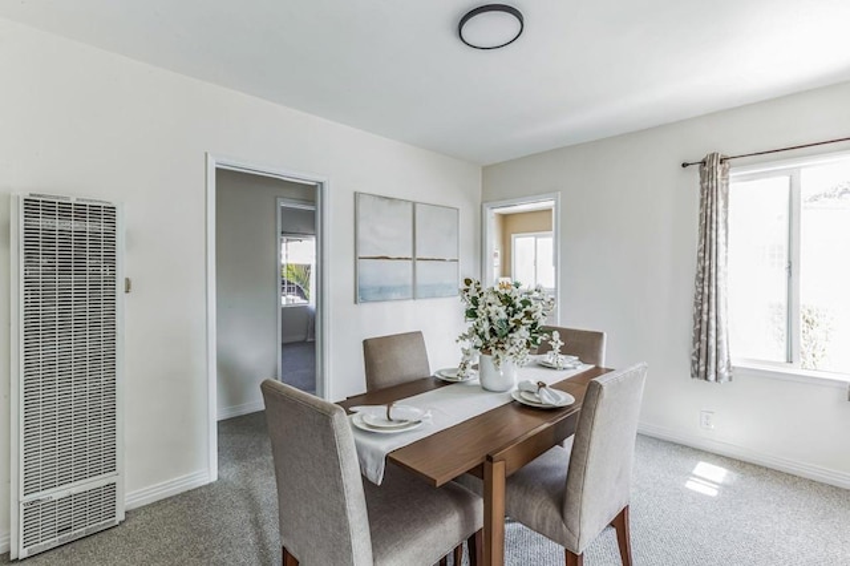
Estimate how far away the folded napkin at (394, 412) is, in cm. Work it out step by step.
Edges: (349, 410), (430, 414)
Real size ≈ 32.4 cm
Size in pixels = √((430 - 349)² + (414 - 410)²) = 81 px
Focal length ≈ 410 px
Depth = focal length · real size / size in pixels = 410 · 32.4 / 81 = 164.0 cm
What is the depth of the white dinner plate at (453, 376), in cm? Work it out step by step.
Edges: (434, 376), (477, 374)
Real size ≈ 23.6 cm
Size in pixels = √((477 - 434)² + (376 - 374)²) = 43 px
Depth = focal length · real size / size in pixels = 410 · 23.6 / 43 = 225.0 cm
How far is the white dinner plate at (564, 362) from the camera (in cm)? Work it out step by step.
Edges: (535, 363), (580, 361)
Real size ≈ 27.2 cm
Size in pixels = √((580 - 535)² + (363 - 361)²) = 45 px
Depth = focal length · real size / size in pixels = 410 · 27.2 / 45 = 247.8 cm
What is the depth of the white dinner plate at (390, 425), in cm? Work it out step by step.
Edges: (350, 417), (422, 423)
Real size ≈ 26.9 cm
Size in pixels = √((422 - 350)² + (423 - 417)²) = 72 px
Depth = focal length · real size / size in pixels = 410 · 26.9 / 72 = 153.2 cm
